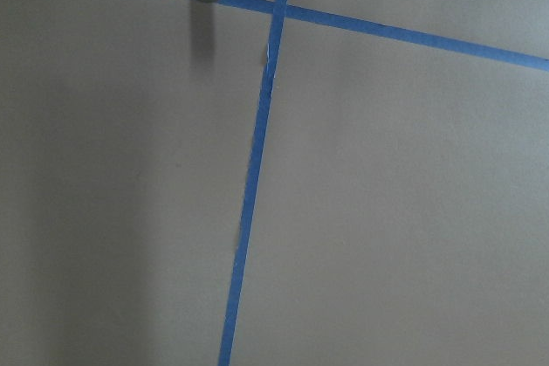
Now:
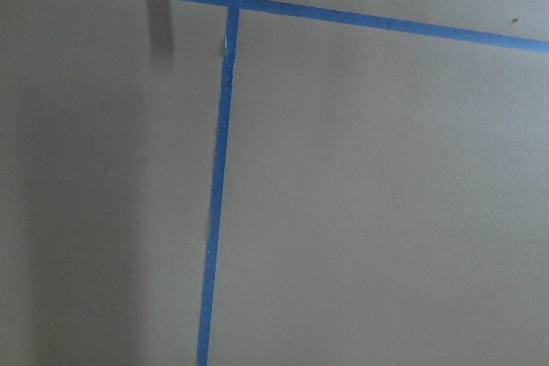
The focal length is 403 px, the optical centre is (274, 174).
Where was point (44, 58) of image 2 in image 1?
[82, 58]
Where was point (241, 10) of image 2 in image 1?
[285, 18]
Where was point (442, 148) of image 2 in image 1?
[479, 172]
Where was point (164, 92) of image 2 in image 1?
[202, 99]
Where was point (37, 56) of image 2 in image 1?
[74, 54]
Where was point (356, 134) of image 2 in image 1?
[393, 153]
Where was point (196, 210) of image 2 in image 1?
[227, 221]
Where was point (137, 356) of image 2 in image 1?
[157, 365]
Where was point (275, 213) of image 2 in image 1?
[306, 228]
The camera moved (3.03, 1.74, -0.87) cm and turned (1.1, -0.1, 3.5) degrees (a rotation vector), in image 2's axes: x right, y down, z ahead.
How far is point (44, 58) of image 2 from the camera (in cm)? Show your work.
In image 1: (82, 58)
Lens distortion: small
Without the rotation = (82, 58) rotated by (-1.1, 0.1, -3.5) degrees = (77, 78)
Disparity in x = 77 - 44 = 33 px
Pixels from centre = 77 - 274 = -197 px
Depth = (focal length * move right - pixels from centre * move ahead) / disparity = (403 * 3.03 - (-197) * (-0.87)) / 33 = (1221.09 - 171.39) / 33 = 1049.7 / 33 = 31.8 cm
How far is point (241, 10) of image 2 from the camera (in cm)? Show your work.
In image 1: (285, 18)
Lens distortion: small
Without the rotation = (285, 18) rotated by (-1.1, 0.1, -3.5) degrees = (276, 26)
Disparity in x = 276 - 241 = 35 px
Pixels from centre = 276 - 274 = 2 px
Depth = (focal length * move right - pixels from centre * move ahead) / disparity = (403 * 3.03 - 2 * (-0.87)) / 35 = (1221.09 - (-1.74)) / 35 = 1222.83 / 35 = 34.9 cm
